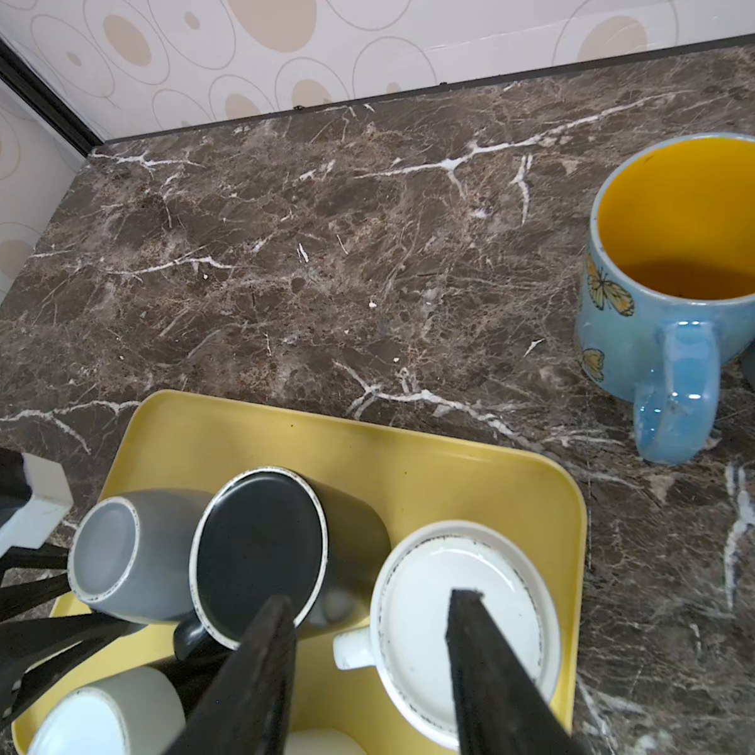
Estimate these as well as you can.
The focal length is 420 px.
- If the camera were centred on the tilted grey mug at (x=135, y=555) and should pan to centre the black mug at (x=258, y=555), which pan direction would be an error, right or left?
- Left.
- Counting sideways only, which of the tilted grey mug at (x=135, y=555) or the black mug at (x=258, y=555) sits farther from the right side of the frame?
- The tilted grey mug.
